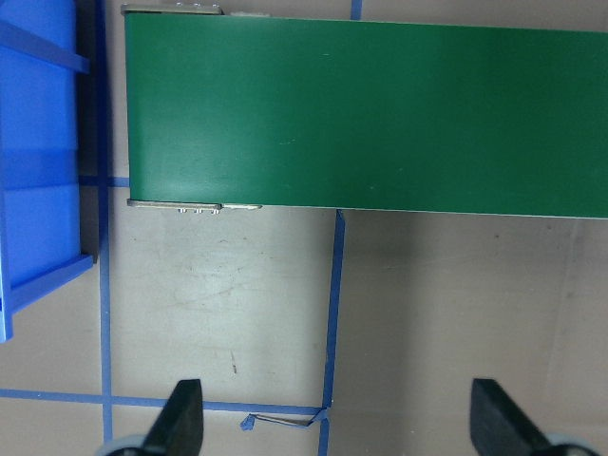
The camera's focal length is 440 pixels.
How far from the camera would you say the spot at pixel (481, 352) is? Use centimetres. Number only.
47.2
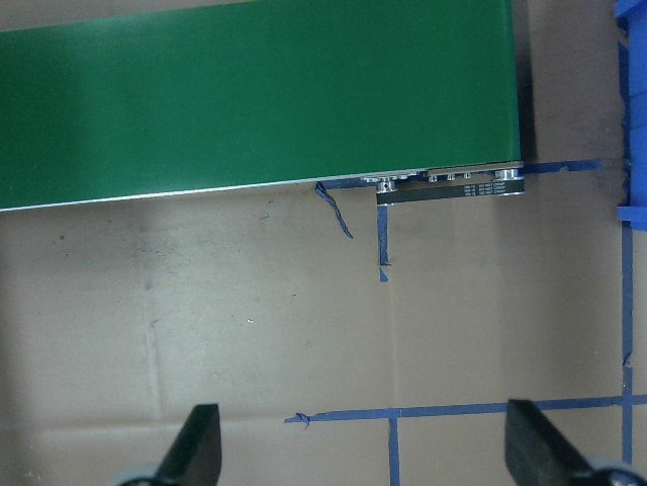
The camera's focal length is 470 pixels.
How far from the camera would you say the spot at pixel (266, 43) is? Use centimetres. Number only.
38.9
